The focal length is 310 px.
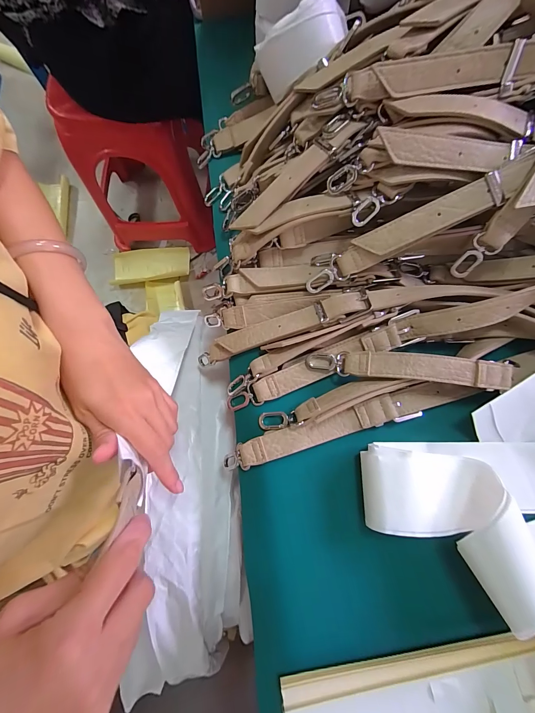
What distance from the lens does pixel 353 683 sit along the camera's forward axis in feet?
0.79

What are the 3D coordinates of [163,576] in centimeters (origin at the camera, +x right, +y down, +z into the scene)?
(-10.4, 21.9, 30.6)

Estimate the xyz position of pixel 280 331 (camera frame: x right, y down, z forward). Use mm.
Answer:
(12, -25, 307)

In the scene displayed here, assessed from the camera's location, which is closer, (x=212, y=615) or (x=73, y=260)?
(x=73, y=260)

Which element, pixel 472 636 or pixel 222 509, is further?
pixel 222 509

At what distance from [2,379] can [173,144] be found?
890 millimetres

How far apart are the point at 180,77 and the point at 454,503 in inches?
35.96

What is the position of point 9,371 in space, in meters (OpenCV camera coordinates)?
(-0.135, 0.008, 0.160)

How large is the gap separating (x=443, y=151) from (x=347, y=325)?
162mm

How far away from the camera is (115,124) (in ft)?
2.48

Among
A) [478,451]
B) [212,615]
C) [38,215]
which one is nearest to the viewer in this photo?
[38,215]

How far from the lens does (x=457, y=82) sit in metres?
0.26

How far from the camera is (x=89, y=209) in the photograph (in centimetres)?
132.2

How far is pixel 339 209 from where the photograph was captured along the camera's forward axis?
289mm

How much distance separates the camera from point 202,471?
34.4 centimetres

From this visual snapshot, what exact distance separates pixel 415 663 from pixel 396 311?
29.1cm

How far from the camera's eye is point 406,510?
250 mm

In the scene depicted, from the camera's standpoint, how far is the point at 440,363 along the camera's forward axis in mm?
273

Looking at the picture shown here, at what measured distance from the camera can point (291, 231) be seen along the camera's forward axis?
30.0cm

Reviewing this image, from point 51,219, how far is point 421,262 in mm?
365

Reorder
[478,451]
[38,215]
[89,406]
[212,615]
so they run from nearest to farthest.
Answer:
[89,406]
[38,215]
[478,451]
[212,615]

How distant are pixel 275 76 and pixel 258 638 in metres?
0.57

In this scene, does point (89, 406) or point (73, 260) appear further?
point (73, 260)
